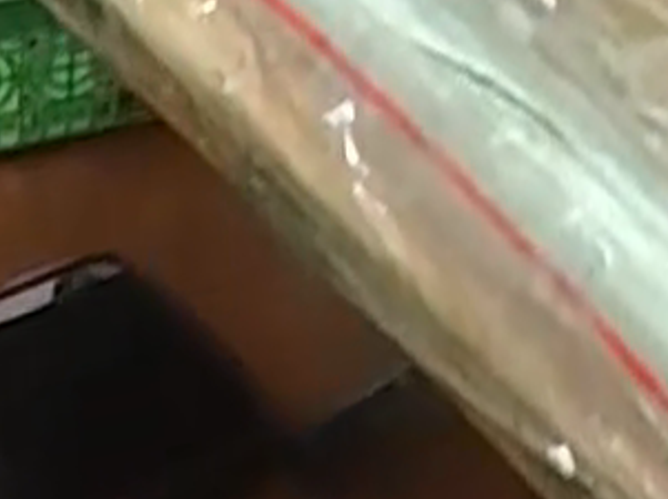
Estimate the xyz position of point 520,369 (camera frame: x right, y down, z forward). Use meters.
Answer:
(0.027, 0.017, 0.248)

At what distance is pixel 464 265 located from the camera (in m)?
0.259

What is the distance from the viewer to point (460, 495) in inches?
15.64

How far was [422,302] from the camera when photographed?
26.2cm

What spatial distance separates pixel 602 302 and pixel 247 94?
0.262 ft

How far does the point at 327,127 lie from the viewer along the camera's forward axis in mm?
283

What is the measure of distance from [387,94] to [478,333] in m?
0.048

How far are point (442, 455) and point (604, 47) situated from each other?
0.397 feet

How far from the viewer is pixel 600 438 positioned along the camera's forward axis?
23.6 cm

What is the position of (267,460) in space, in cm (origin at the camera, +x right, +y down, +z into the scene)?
(-1.5, 4.8, 39.2)

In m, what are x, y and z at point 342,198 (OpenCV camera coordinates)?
(0.001, -0.008, 0.275)

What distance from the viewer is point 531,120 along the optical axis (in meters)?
0.266

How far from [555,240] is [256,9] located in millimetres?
83

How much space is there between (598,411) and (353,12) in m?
0.091

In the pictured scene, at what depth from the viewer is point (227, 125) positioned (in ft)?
0.963

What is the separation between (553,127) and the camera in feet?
0.870

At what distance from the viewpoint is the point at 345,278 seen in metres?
0.271
